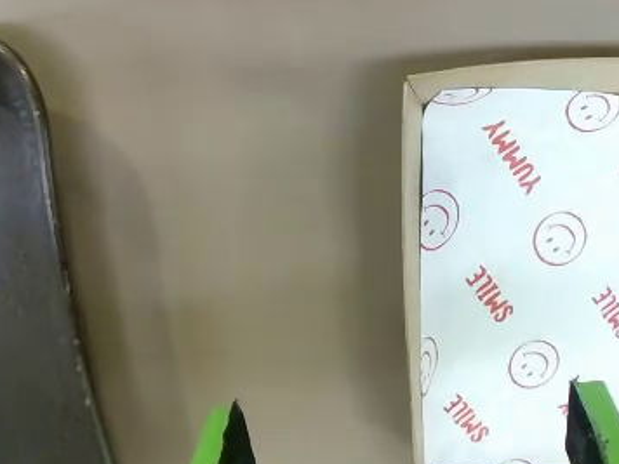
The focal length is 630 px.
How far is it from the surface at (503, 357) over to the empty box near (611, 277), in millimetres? 44 mm
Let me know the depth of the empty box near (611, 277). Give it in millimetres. 186 mm
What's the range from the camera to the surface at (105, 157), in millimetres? 186 mm
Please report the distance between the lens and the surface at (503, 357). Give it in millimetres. 194 mm
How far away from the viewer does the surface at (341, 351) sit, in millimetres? 197 mm
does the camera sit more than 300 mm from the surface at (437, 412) no
